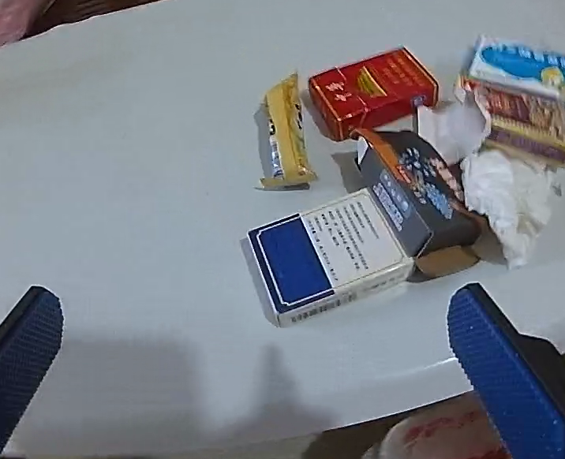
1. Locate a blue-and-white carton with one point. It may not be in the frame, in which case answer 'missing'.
327,257
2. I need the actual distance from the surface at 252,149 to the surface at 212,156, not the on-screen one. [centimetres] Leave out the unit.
3.0
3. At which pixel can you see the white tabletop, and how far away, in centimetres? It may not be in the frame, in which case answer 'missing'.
102,174, 36.1 centimeters
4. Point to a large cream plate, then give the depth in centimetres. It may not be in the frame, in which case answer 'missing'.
missing
